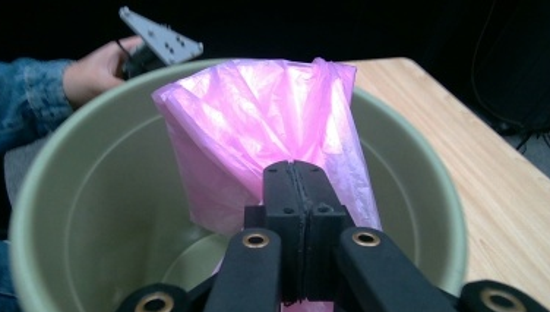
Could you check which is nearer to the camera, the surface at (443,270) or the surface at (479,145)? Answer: surface at (443,270)
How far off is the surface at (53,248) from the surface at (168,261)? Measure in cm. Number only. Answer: 15.1
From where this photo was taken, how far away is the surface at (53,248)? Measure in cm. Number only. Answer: 14.2
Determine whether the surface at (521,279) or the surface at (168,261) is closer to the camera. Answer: surface at (168,261)
